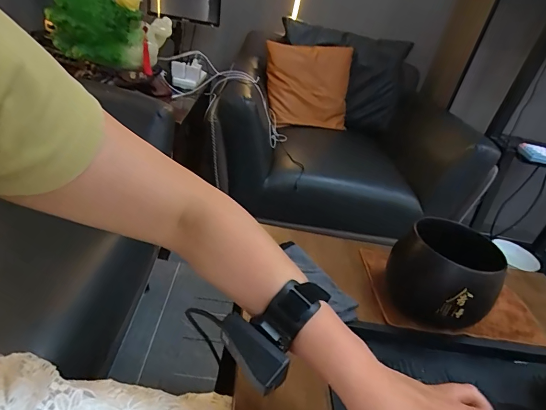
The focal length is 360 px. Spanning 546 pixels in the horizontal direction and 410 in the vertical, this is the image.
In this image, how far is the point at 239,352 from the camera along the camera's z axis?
1.036 feet

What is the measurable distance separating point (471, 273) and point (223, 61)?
1.59 metres

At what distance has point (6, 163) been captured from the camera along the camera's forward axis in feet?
0.70

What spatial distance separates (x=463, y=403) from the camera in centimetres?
31.8

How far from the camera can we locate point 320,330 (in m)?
0.32

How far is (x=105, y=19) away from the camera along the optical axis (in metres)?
1.05

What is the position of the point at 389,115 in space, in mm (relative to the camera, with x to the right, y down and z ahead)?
(581, -445, 1817)

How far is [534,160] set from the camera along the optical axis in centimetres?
137.8

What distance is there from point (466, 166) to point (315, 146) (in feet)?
1.99

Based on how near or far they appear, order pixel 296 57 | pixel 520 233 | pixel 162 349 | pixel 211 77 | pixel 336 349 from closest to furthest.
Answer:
pixel 336 349 → pixel 162 349 → pixel 211 77 → pixel 296 57 → pixel 520 233

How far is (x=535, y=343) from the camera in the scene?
0.56 metres

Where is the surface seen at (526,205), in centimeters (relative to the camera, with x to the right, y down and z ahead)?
(130.5, 0.4, 188.0)

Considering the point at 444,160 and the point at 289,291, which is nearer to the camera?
the point at 289,291

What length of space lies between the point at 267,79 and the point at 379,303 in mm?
1304

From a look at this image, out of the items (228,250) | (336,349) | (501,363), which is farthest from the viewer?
(501,363)

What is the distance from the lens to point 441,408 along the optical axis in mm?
307

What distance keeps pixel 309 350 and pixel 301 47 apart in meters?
1.55

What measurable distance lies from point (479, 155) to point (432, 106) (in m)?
0.42

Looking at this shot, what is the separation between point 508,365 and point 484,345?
42 millimetres

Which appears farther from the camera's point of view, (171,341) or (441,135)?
(441,135)

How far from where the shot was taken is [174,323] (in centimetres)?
112.2

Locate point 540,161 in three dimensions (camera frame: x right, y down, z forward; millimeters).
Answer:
(996, -163, 1360)

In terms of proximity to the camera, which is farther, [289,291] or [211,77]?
[211,77]
